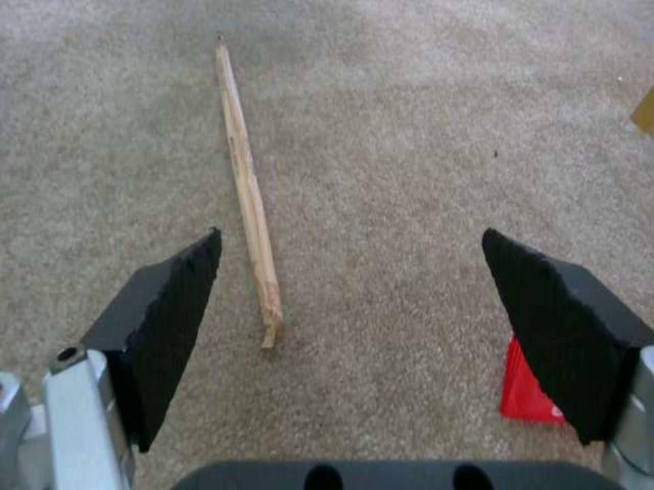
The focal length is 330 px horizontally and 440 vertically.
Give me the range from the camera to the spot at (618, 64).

Approx. 47.9 centimetres.

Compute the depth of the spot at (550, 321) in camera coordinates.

Approx. 9.3 centimetres.

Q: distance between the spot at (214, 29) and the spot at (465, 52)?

Approx. 30.8 centimetres.

